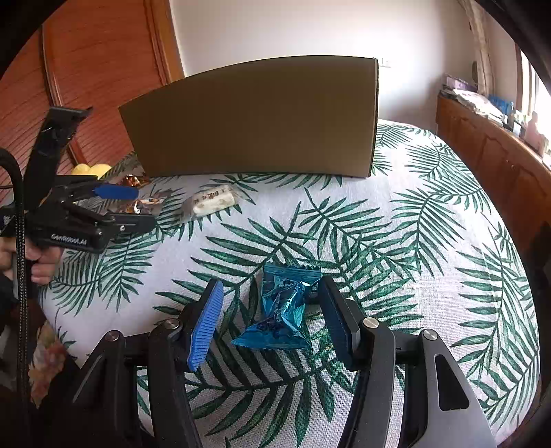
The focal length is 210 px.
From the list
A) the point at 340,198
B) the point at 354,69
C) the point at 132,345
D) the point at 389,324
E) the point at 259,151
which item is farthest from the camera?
the point at 259,151

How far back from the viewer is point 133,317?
11.8 cm

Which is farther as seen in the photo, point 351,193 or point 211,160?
point 211,160

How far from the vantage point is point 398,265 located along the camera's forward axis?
5.01 inches

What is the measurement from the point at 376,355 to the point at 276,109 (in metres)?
0.19

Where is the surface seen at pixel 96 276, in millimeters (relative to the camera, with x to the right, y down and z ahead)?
(-174, 50, 147)

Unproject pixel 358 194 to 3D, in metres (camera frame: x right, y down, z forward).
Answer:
(0.077, -0.028, 0.187)

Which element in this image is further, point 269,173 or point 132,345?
point 269,173

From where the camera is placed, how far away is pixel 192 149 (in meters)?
0.23

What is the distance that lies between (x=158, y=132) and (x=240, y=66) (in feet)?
0.44

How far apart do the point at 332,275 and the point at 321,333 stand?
40 mm

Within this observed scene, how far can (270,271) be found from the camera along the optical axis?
131 millimetres

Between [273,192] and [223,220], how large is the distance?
5.4 cm

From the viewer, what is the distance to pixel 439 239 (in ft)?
0.45

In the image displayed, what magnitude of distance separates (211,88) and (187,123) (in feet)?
0.17

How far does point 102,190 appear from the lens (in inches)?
7.36

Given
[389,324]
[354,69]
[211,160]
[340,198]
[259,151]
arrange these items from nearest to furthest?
[389,324] < [354,69] < [340,198] < [259,151] < [211,160]

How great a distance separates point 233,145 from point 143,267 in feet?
0.49

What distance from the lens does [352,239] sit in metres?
0.15

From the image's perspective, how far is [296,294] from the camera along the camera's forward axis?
4.14 inches

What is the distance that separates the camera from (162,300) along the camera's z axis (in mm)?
128

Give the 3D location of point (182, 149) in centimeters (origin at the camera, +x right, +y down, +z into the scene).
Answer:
(-11.1, -9.0, 22.7)

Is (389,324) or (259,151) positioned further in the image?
(259,151)
